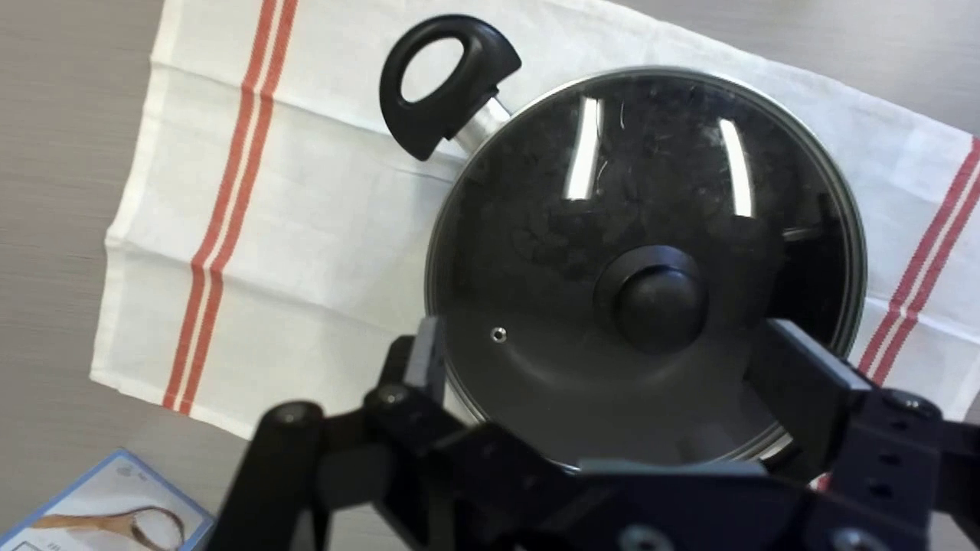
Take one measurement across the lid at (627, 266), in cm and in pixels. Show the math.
Physical size: about 24.4 cm
Edges: (428, 266), (863, 266)
Apparent size = 863 - 428 = 435 px
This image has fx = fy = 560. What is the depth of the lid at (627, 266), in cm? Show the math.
Depth = focal length * physical size / apparent size = 560 * 24.4 / 435 = 31.4 cm
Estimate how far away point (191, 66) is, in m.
0.435
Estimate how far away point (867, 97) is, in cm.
40.3
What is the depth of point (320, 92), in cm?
43.2
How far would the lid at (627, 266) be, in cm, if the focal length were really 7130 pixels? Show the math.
Depth = focal length * physical size / apparent size = 7130 * 24.4 / 435 = 399.9 cm
